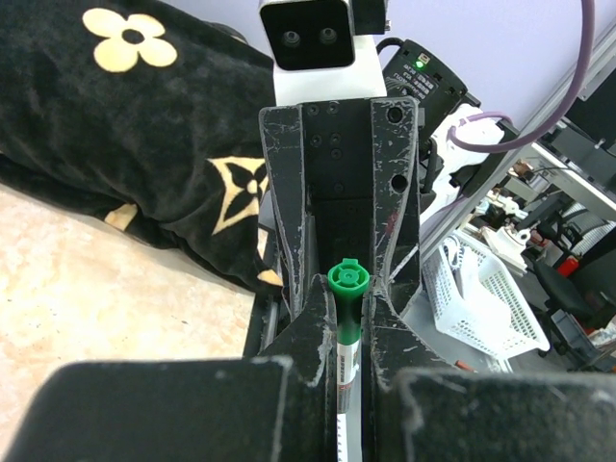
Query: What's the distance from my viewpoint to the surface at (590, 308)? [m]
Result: 3.155 meters
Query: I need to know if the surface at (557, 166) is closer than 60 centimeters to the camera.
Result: no
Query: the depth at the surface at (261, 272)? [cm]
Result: 67.3 centimeters
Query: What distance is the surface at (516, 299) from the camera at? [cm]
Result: 95.5 centimeters
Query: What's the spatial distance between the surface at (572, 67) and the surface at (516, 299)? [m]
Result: 0.530 meters
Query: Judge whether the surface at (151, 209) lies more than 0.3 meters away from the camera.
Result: yes
